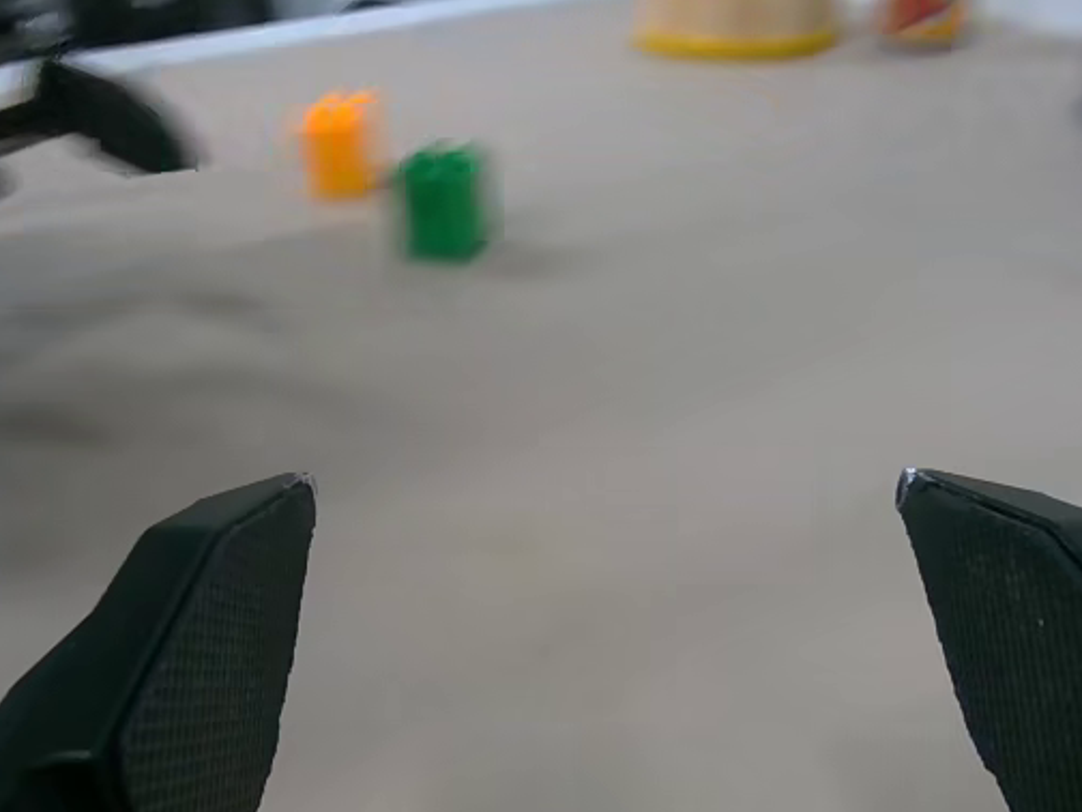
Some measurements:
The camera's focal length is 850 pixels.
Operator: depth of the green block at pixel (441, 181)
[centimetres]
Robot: The camera is 33.1 cm from the green block at pixel (441, 181).
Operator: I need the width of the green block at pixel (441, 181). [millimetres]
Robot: 35 mm wide.
